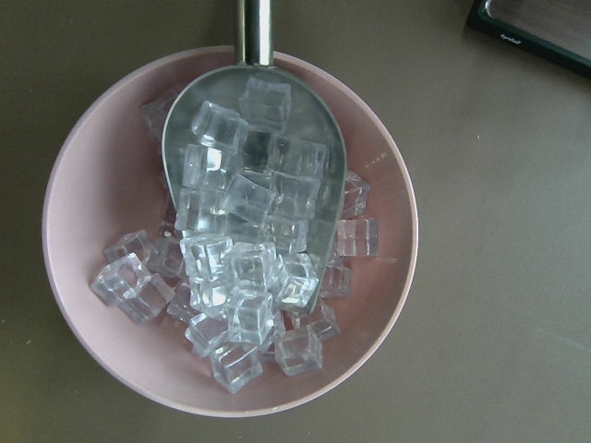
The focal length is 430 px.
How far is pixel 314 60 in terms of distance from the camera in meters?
0.318

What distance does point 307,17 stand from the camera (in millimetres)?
315

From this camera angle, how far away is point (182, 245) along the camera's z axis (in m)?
0.239

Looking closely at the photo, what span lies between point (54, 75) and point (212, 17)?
12.2cm

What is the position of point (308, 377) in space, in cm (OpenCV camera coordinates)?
(0.7, 9.3, 25.2)

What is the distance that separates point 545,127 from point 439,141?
84 millimetres

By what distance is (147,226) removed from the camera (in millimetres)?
297

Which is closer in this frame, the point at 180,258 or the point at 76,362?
the point at 180,258

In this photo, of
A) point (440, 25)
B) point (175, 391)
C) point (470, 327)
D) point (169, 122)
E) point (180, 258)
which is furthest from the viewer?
point (470, 327)

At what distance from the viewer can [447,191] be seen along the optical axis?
1.086 feet

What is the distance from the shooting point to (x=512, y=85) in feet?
1.071

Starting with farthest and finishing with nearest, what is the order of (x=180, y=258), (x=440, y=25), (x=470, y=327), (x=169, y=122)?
(x=470, y=327) → (x=440, y=25) → (x=180, y=258) → (x=169, y=122)

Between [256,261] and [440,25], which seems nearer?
[256,261]

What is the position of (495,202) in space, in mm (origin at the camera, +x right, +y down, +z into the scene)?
(155, -14, 334)

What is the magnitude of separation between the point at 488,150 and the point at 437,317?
136mm

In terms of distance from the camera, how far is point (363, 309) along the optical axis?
10.59 inches

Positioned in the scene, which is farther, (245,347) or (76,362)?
(76,362)

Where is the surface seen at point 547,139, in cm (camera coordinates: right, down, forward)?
(19.5, -6.3, 33.1)

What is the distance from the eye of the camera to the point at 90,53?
0.310m

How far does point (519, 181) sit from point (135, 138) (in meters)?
0.283

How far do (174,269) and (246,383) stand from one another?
0.276ft

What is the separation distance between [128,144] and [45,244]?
0.077 metres

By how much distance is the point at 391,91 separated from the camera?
1.059 feet
